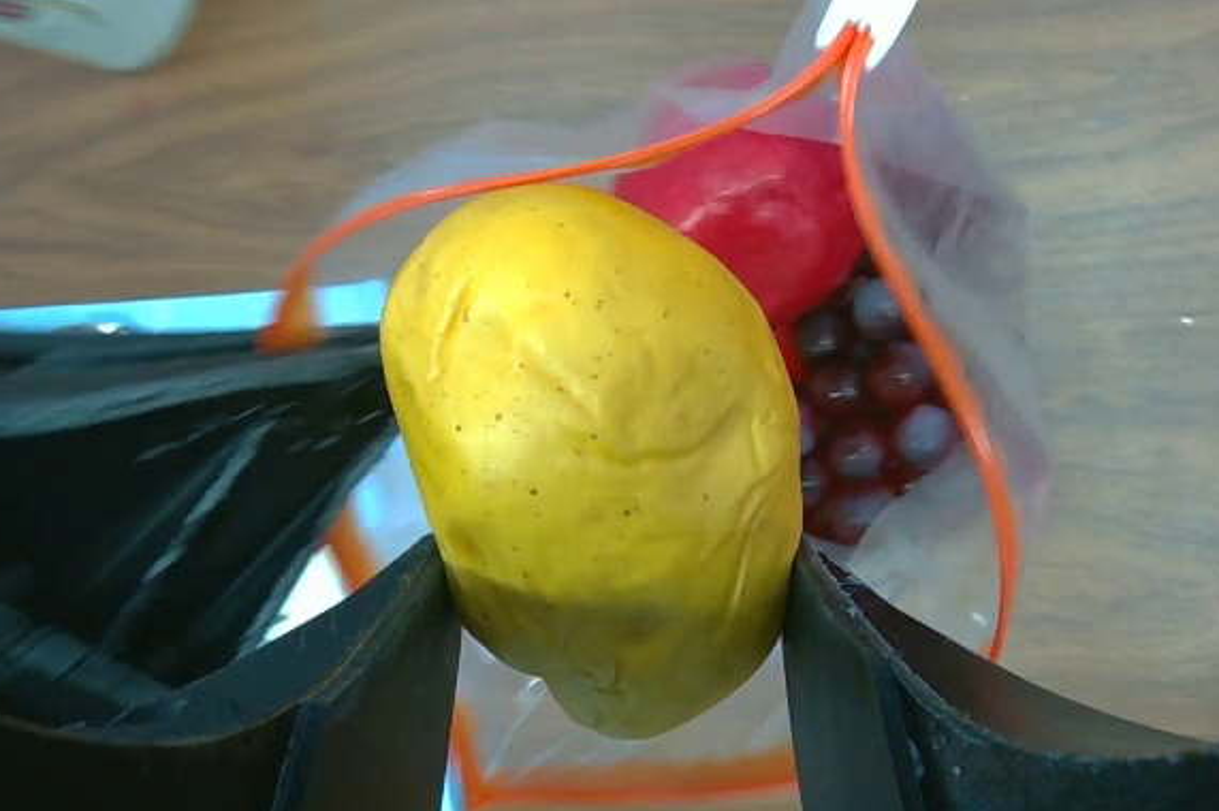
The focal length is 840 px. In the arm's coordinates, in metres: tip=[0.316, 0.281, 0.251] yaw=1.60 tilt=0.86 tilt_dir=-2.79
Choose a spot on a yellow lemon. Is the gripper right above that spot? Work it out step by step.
Yellow lemon: pixel (596, 444)
Going straight down, the gripper lands at: (624, 555)
Gap right in the image ≈ 0.009 m (measured in the arm's xy plane; from this camera angle, the point appears left of the landing spot)
Gap up in the image ≈ 0.022 m
Image right, in the arm's axes = (cos(yaw), sin(yaw)) = (cos(1.60), sin(1.60)) = (-0.029, 1.000)
Image up, in the arm's axes = (-sin(yaw), cos(yaw)) = (-1.000, -0.029)
Move = gap right × image right + gap up × image up = 0.009 × (-0.029, 1.000) + 0.022 × (-1.000, -0.029) = (-0.022, 0.008) m
Target = tip + move = (0.316, 0.281) + (-0.022, 0.008) = (0.294, 0.289) m
Distance to move = √((-0.022)² + 0.008²) = 0.023 m
Lined up (within 0.02 m)? 0.023 ≥ 0.02, so no
